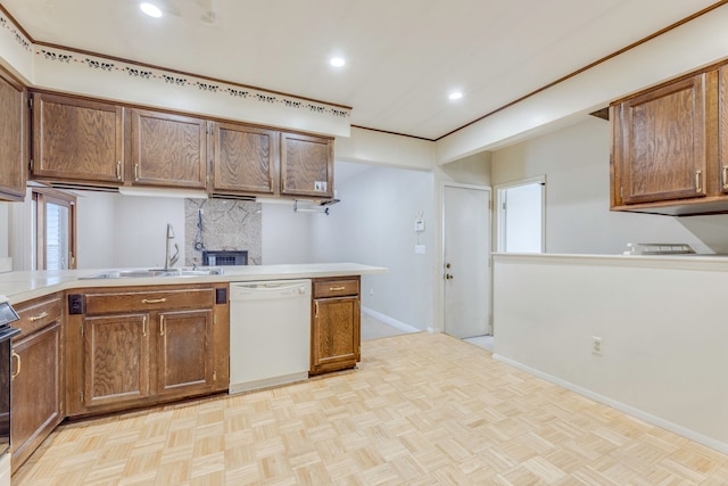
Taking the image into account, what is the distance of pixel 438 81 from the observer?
2.74 meters

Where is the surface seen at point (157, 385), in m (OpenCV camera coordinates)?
(-1.46, 1.00, 2.24)

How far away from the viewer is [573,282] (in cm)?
260

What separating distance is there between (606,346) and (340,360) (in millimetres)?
2116

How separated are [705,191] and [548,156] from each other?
1.99 meters

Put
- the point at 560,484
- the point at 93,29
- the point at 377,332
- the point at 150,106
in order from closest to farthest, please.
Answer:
the point at 560,484 < the point at 93,29 < the point at 150,106 < the point at 377,332

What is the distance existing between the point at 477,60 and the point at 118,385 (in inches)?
136

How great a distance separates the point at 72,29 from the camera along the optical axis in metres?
2.08

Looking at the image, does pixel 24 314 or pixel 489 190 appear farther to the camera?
pixel 489 190

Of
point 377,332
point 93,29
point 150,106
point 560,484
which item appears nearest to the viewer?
point 560,484

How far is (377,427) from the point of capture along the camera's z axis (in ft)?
6.74

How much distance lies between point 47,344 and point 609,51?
410 centimetres

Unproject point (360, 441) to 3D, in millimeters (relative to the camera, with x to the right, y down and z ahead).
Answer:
(-24, 1192, 1912)

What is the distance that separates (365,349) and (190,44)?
320cm

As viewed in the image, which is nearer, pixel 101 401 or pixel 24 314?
pixel 24 314

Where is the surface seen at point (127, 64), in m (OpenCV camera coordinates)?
(-1.84, -1.39, 2.47)

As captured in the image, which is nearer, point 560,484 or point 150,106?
point 560,484

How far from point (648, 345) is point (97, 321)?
3708mm

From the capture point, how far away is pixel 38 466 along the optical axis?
1660mm

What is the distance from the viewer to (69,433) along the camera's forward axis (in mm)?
1964

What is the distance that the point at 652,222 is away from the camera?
2.82 metres

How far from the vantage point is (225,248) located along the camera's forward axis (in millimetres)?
7160

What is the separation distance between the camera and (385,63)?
97.6 inches
